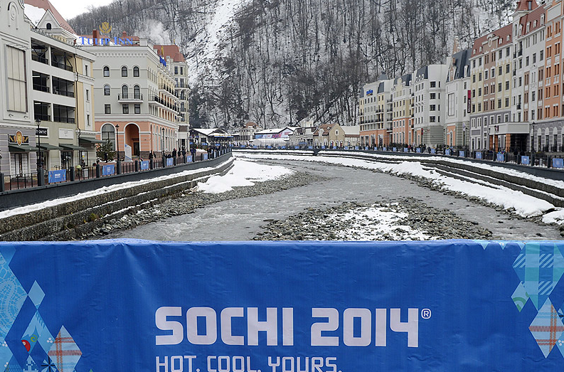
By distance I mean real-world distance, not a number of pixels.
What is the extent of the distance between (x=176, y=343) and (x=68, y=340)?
86 centimetres

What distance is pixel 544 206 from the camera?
3187 cm

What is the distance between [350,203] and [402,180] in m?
22.7

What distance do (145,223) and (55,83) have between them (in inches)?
903

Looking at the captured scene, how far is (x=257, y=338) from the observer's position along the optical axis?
15.5ft

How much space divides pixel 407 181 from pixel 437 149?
21904 millimetres

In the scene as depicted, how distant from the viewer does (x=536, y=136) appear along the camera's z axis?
7032cm

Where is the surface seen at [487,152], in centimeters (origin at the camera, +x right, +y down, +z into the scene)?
(2048, -333, 5715)

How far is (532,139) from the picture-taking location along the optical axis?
2752 inches

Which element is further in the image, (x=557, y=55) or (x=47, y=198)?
(x=557, y=55)

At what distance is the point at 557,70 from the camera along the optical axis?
211 feet

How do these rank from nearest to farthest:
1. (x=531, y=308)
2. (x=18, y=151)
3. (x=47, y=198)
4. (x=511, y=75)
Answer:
(x=531, y=308) → (x=47, y=198) → (x=18, y=151) → (x=511, y=75)

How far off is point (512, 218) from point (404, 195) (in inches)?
486

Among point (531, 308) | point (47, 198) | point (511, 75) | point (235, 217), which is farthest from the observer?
point (511, 75)

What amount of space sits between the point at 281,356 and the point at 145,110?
2833 inches

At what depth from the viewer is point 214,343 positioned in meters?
4.76

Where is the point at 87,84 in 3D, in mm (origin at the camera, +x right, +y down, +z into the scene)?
(-18332, -9563, 56207)

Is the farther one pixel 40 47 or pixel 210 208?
pixel 40 47

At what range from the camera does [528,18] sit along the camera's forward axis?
73319mm

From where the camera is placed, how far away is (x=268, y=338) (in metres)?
4.73

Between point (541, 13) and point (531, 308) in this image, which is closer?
point (531, 308)

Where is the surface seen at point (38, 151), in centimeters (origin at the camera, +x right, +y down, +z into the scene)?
(-1719, -244, 4224)

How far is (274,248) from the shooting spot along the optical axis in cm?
470
